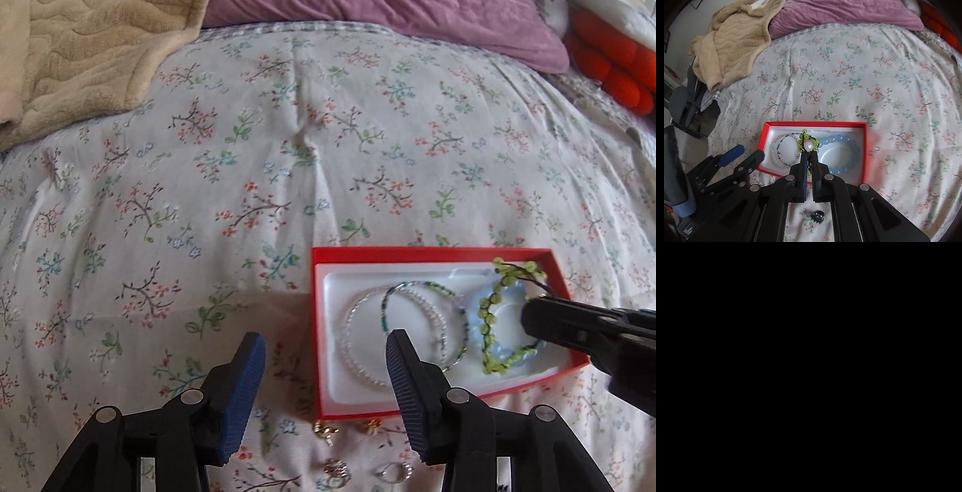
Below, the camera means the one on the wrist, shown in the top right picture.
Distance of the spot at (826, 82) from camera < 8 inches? No
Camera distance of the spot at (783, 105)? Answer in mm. 278 millimetres
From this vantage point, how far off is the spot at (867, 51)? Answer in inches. 9.2 inches
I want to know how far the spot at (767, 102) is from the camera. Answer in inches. 11.9 inches
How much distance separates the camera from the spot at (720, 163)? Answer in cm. 13.5 centimetres
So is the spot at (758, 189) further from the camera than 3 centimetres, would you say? Yes
